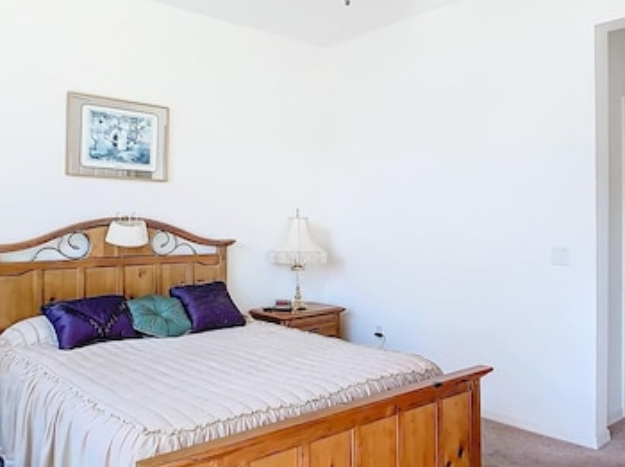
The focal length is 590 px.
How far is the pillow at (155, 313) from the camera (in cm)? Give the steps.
Endpoints: (130, 315), (188, 316)
Real size ≈ 35.5 cm
Size in the image = √((188 - 130)² + (316 - 315)²) = 58 px
Depth = focal length × real size / size in the image = 590 × 35.5 / 58 = 361.1 cm
